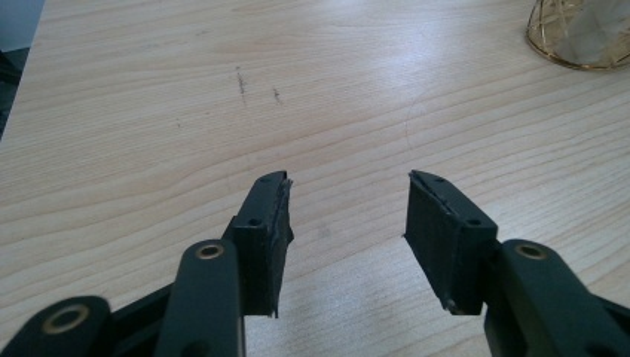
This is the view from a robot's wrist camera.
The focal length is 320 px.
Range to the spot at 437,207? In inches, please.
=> ~3.3 in
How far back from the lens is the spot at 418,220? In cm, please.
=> ~9.6 cm
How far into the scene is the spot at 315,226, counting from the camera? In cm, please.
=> ~15.5 cm
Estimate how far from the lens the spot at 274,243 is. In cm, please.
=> ~8.0 cm
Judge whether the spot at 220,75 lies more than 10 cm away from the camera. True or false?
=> true
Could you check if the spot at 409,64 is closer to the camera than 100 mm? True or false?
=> false
